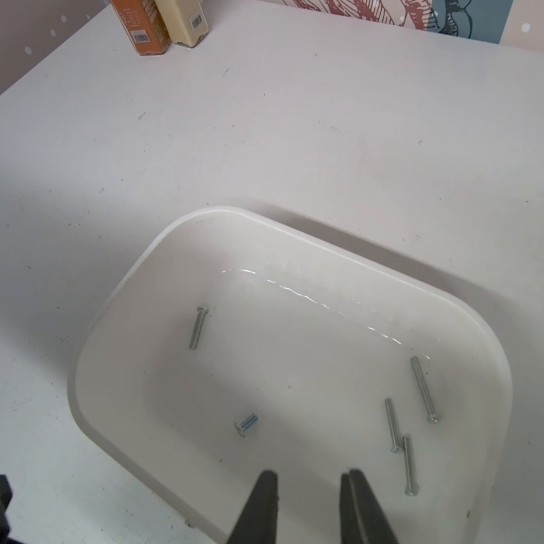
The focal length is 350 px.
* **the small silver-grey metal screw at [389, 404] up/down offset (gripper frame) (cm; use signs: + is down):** 8.9
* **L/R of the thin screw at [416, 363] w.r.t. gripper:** right
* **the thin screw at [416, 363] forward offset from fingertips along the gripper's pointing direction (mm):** 144
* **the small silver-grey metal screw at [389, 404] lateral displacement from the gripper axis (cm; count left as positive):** -5.8
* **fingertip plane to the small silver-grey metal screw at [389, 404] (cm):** 12.4
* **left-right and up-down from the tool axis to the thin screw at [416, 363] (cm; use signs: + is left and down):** -8.1, 7.2
